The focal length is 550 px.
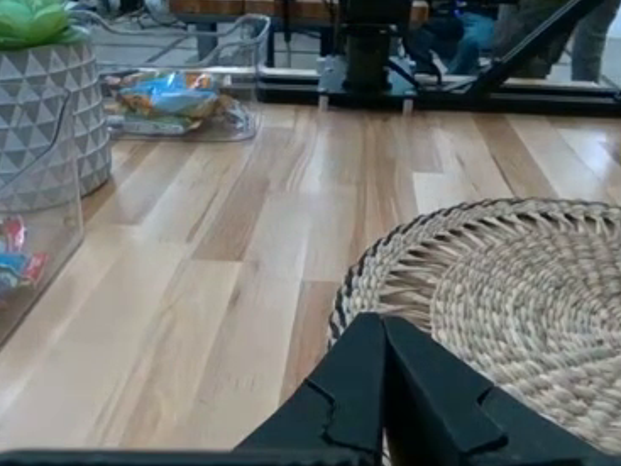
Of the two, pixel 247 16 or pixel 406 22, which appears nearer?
pixel 406 22

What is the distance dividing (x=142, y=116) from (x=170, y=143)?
1.91 inches

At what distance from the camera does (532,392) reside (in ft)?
0.92

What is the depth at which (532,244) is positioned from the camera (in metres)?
0.41

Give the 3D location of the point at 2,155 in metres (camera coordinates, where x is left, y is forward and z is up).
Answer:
(0.236, 0.432, 0.060)

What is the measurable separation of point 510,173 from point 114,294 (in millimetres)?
384

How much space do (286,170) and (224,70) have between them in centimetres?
14.1

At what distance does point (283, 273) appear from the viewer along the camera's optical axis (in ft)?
1.27

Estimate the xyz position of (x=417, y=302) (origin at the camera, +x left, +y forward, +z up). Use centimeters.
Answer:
(-6.9, 35.0, -4.5)

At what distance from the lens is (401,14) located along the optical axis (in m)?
0.66

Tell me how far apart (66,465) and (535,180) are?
0.55 meters

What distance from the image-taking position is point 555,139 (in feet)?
2.06

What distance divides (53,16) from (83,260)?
18.3 centimetres

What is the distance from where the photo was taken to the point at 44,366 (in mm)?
308

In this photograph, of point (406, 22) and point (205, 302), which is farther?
point (406, 22)

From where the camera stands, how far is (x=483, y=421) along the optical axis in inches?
2.48

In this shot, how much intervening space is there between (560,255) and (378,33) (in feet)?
1.31

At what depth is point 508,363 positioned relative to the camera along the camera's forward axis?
30.1 centimetres

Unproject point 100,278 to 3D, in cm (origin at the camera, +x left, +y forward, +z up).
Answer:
(14.3, 38.2, -3.1)

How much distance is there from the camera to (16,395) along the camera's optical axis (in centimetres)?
28.9

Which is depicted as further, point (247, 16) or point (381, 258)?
point (247, 16)

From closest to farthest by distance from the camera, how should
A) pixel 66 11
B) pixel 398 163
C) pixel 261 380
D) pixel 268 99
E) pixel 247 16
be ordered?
pixel 261 380, pixel 66 11, pixel 398 163, pixel 268 99, pixel 247 16

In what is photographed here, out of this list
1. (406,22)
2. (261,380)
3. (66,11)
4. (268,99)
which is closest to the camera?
(261,380)
